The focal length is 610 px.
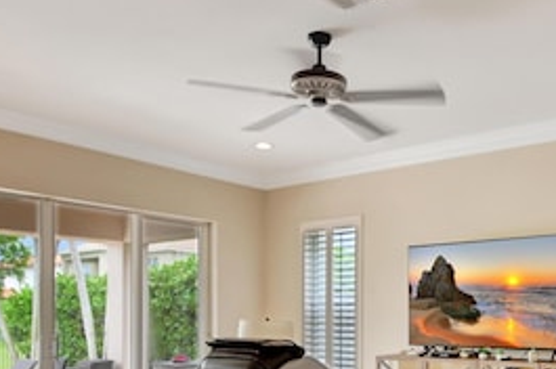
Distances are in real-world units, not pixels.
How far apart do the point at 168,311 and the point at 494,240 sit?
334 cm

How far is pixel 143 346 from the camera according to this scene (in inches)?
240

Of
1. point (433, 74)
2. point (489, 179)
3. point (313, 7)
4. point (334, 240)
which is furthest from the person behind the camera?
point (334, 240)

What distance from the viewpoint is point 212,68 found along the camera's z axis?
13.7 feet

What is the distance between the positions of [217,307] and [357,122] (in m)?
3.42

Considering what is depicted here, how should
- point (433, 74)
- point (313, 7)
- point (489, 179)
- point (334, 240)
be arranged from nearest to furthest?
point (313, 7)
point (433, 74)
point (489, 179)
point (334, 240)

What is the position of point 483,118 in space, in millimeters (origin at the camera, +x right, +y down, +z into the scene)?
(1665, -532, 4837)

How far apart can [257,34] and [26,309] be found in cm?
326

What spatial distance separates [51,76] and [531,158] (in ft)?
11.9

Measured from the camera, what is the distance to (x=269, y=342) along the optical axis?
3341 mm

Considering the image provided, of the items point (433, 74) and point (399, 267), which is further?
point (399, 267)

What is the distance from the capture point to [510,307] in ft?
15.2

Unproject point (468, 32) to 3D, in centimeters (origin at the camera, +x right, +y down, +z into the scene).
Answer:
(107, -84, 342)

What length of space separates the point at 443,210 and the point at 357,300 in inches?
52.1

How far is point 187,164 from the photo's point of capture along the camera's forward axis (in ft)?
21.8

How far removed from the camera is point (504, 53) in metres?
3.63

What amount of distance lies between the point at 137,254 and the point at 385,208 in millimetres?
2431

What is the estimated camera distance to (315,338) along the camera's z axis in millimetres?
6475

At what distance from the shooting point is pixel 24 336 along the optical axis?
5.41 m

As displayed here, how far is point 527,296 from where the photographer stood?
4553 mm

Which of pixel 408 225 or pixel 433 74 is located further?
pixel 408 225

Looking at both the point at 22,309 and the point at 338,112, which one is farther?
the point at 22,309

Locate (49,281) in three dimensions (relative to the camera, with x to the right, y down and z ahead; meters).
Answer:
(-1.88, 0.86, 5.59)
